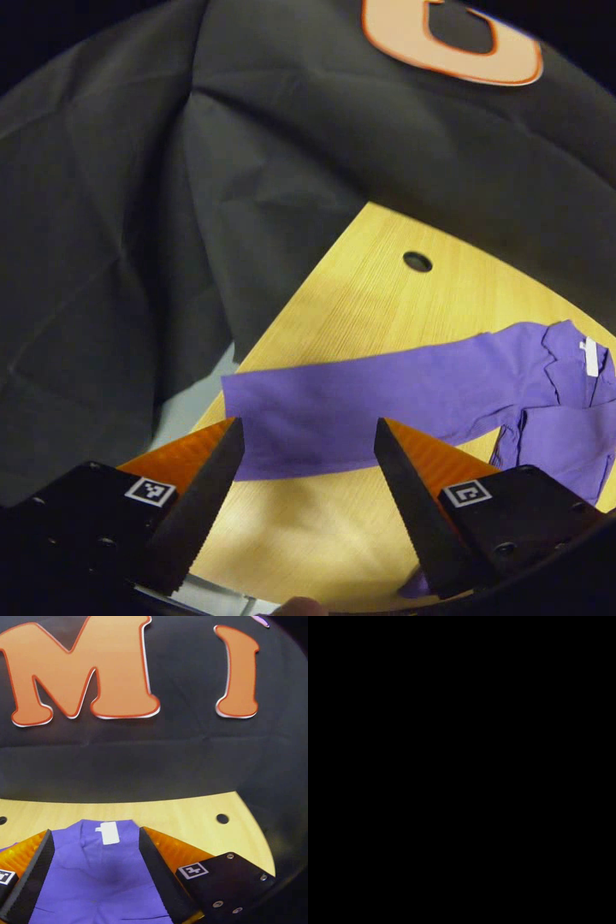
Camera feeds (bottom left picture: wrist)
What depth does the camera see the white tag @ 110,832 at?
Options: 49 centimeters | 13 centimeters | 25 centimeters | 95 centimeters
49 centimeters
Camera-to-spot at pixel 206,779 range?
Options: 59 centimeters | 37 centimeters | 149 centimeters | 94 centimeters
59 centimeters
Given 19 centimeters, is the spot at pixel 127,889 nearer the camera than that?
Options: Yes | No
No
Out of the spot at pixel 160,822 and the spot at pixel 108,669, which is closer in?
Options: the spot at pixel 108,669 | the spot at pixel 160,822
the spot at pixel 108,669
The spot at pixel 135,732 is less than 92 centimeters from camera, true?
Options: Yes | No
Yes
